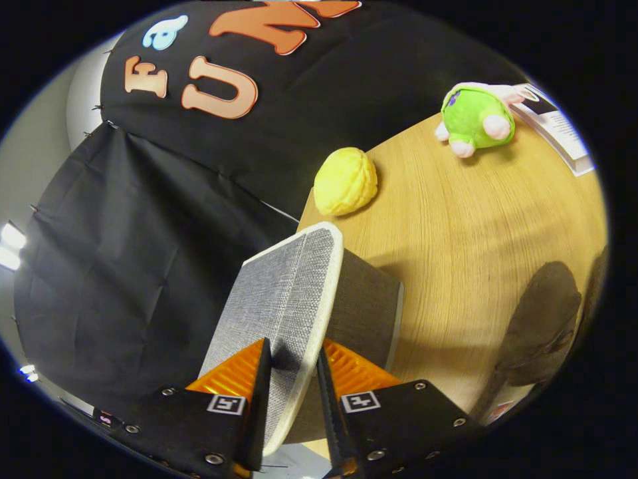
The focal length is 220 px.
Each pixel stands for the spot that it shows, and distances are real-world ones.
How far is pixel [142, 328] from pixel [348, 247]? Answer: A string stretched from pixel [142, 328] to pixel [348, 247] would measure 931 millimetres.
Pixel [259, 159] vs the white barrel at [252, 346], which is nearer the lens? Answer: No white barrel in view, so I can't say.
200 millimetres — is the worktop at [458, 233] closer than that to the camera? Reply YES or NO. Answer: NO.
